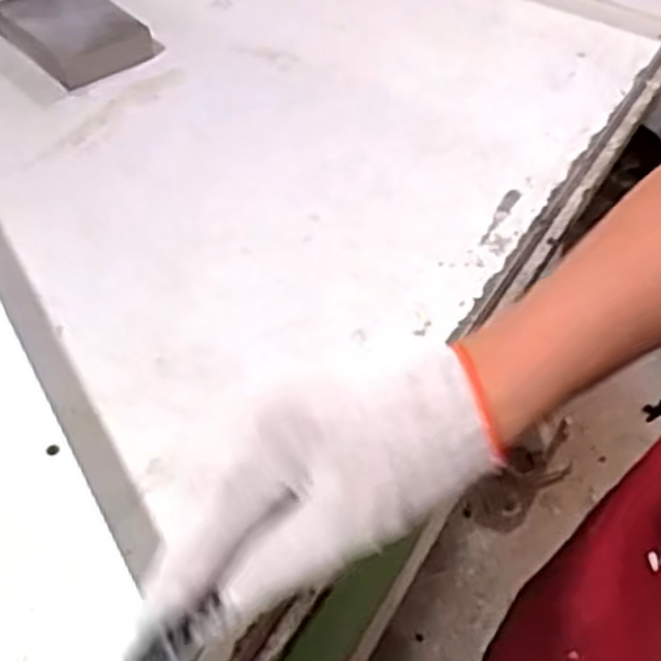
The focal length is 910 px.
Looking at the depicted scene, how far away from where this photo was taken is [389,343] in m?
0.513

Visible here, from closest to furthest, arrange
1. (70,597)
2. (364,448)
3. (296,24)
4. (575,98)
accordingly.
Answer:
(364,448) < (70,597) < (575,98) < (296,24)

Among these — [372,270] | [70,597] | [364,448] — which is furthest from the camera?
[372,270]

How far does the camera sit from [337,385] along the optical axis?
494 mm

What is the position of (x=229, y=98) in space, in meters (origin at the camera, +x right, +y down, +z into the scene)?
(-0.072, -0.170, 0.668)

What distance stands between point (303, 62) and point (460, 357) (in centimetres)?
41.4

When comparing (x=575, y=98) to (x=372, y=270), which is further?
(x=575, y=98)

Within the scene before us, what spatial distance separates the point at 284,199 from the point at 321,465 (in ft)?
0.951

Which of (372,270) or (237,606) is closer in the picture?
(237,606)

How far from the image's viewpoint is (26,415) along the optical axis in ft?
1.445

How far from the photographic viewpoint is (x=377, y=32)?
28.37 inches

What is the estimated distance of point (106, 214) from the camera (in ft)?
1.935

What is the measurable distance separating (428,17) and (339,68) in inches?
3.92

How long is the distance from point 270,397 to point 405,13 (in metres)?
0.392

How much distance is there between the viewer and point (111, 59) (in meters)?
0.684

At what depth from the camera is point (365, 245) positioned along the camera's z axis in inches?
22.24

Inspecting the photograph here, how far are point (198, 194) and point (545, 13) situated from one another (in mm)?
344

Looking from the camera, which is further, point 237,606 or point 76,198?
point 76,198

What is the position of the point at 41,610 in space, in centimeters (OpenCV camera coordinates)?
(-11.4, 11.1, 40.9)

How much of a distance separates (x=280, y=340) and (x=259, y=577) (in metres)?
0.182

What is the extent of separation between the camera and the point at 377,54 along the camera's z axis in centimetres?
69.9

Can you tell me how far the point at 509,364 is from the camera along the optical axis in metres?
0.350

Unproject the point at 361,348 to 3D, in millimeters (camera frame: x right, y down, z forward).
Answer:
(19, 9, 511)
